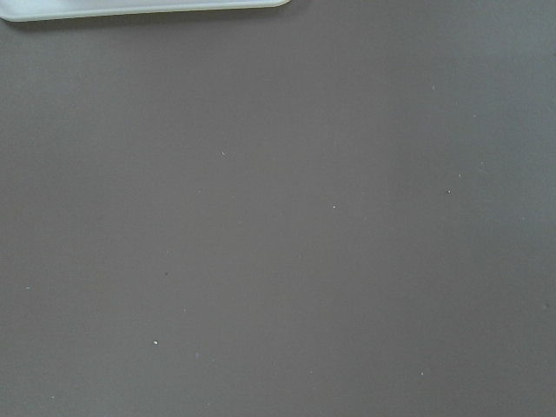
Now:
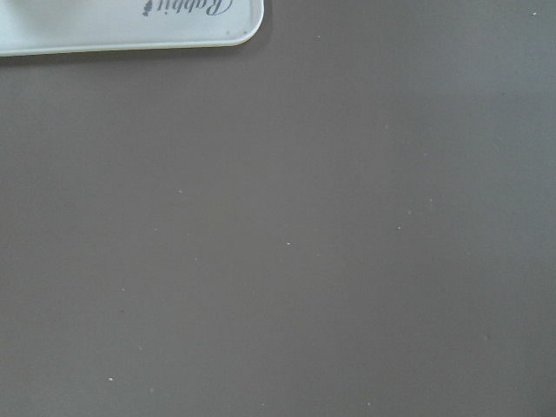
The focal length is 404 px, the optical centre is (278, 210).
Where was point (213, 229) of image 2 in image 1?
[256, 192]
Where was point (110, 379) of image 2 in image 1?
[155, 342]
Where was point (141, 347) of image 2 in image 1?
[185, 311]
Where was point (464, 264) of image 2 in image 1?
[518, 228]
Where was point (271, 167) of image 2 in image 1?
[315, 128]
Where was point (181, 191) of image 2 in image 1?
[224, 154]
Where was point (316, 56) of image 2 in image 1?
[360, 16]
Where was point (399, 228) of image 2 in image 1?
[448, 190]
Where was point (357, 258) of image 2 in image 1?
[405, 221]
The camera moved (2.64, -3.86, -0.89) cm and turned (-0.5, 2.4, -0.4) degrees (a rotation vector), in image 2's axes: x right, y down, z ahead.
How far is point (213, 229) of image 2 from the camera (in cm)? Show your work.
In image 1: (256, 192)
Lens distortion: small
Corrected for the turn = (256, 192) rotated by (0.5, -2.4, 0.4) degrees = (239, 188)
Shift in y = 188 - 229 = -41 px
Pixels from centre = 188 - 210 = -22 px
Depth = (focal length * move down - pixels from centre * move ahead) / shift = (404 * (-3.86) - (-22) * (-0.89)) / (-41) = (-1559.44 - 19.58) / (-41) = -1579.02 / (-41) = 38.5 cm
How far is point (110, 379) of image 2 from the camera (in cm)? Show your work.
In image 1: (155, 342)
Lens distortion: small
Corrected for the turn = (155, 342) rotated by (0.5, -2.4, 0.4) degrees = (136, 339)
Shift in y = 339 - 379 = -40 px
Pixels from centre = 339 - 210 = 129 px
Depth = (focal length * move down - pixels from centre * move ahead) / shift = (404 * (-3.86) - 129 * (-0.89)) / (-40) = (-1559.44 - (-114.81)) / (-40) = -1444.63 / (-40) = 36.1 cm
